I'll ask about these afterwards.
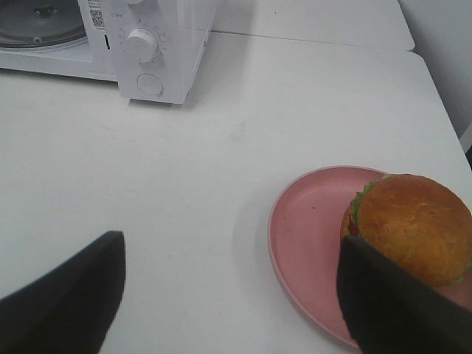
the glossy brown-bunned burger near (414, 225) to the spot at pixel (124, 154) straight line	34.3 centimeters
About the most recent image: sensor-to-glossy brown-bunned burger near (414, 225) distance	30.0 centimeters
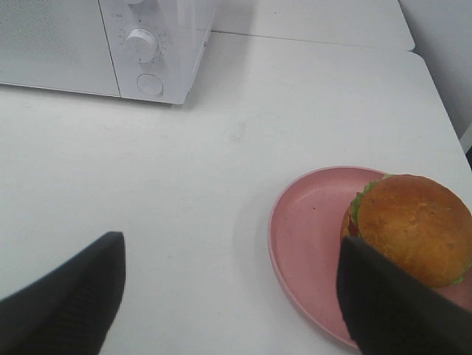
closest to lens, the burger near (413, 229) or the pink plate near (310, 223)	the burger
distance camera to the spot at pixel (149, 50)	45.1 centimeters
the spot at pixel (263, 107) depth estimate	55.1 centimeters
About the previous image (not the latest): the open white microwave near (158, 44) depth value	46.1 centimeters
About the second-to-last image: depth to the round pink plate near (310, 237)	39.4 centimeters
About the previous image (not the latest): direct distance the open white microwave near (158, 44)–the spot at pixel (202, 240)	24.7 centimeters
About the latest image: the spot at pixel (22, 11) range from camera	45.0 centimeters
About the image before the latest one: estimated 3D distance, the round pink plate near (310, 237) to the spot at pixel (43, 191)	30.9 centimeters
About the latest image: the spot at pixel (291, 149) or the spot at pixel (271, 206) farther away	the spot at pixel (291, 149)
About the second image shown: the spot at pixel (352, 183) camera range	43.9 centimeters
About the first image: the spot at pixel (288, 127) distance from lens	52.3 centimeters
